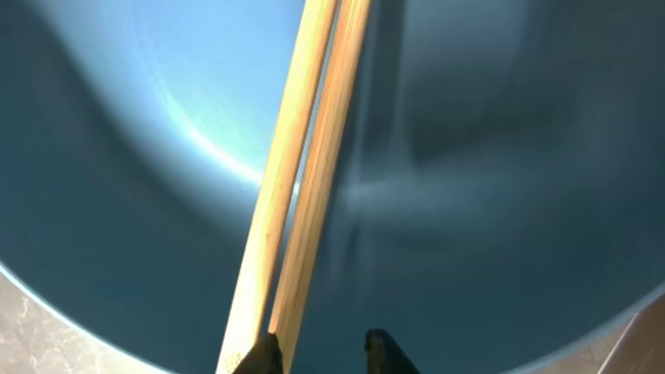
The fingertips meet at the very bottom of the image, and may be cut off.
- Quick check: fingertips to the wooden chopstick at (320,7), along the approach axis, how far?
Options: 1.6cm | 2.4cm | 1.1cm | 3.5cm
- 3.5cm
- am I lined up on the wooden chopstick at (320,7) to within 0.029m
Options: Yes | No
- No
